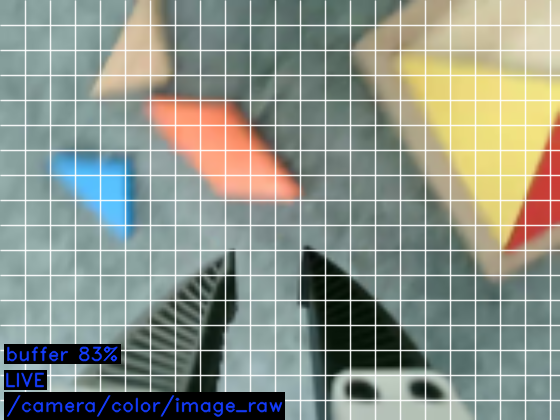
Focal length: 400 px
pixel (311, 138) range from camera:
16.4 cm.
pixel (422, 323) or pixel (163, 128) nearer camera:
Pixel (163, 128).
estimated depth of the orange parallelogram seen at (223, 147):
16.7 cm.
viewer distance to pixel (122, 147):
17.1 cm.
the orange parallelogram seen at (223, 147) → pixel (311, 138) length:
3.7 cm.
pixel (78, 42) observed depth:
15.9 cm.
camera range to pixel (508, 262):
17.5 cm.
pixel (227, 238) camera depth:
18.3 cm.
